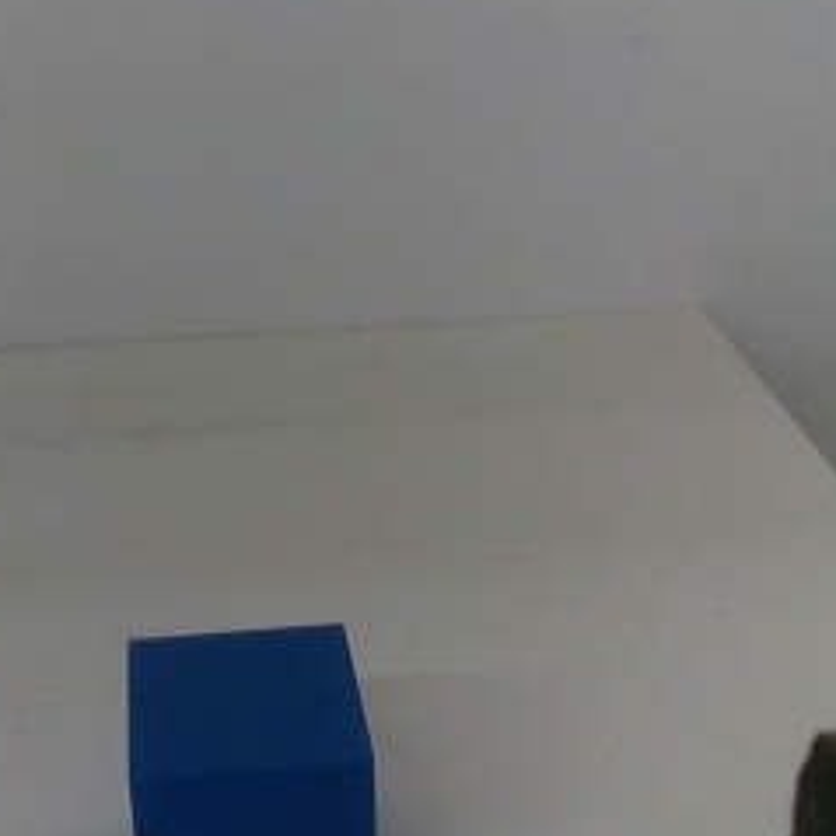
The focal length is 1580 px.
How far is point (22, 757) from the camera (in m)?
0.404
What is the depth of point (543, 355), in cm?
63.2
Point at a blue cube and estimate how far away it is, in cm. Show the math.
Position in the image: (250, 785)
Endpoints: (130, 803), (371, 785)
Apparent size = sqrt((371 - 130)**2 + (803 - 785)**2) = 242 px
True size ~ 4.8 cm
Depth = focal length * true size / apparent size = 1580 * 4.8 / 242 = 31.3 cm
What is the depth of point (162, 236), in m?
0.644
